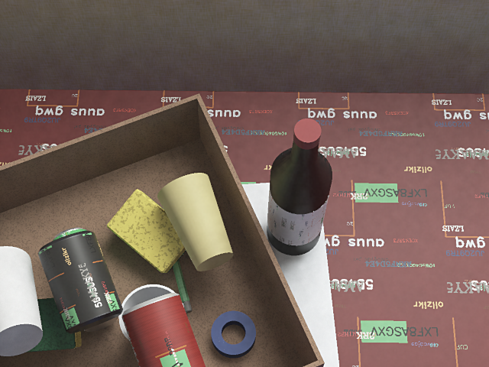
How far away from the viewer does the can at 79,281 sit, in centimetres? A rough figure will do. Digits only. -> 108
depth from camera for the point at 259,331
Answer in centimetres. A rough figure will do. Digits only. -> 121
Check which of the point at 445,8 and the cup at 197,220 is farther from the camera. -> point at 445,8
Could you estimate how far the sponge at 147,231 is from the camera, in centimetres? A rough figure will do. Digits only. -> 121
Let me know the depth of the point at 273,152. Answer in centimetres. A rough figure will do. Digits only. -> 132
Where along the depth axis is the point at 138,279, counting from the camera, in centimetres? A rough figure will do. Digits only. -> 124
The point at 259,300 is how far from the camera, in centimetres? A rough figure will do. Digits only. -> 122
